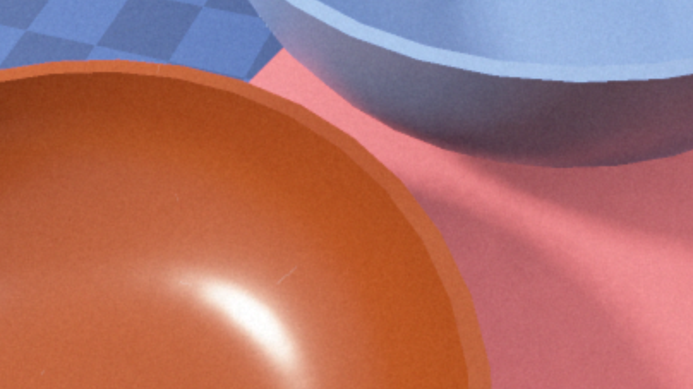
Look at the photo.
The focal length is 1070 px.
Question: What's the depth of the bowl located at [98, 297] in this frame?
Answer: 191 mm

Question: How far back from the spot at [277, 309] is the spot at [403, 137] along the optical axis?
Answer: 34 mm

Question: Which of the spot at [237, 67] and the spot at [192, 209] is at the greater distance from the camera?
Answer: the spot at [237, 67]

Question: Looking at this photo, is the spot at [105, 17] or the spot at [64, 307] farther from where the picture was taken?
Answer: the spot at [105, 17]

Question: I'd like to know the distance between the spot at [314, 223] and the bowl located at [98, 297].
Answer: 43 mm

Question: is the camera less than 380 mm away from the spot at [314, 223]
Answer: yes

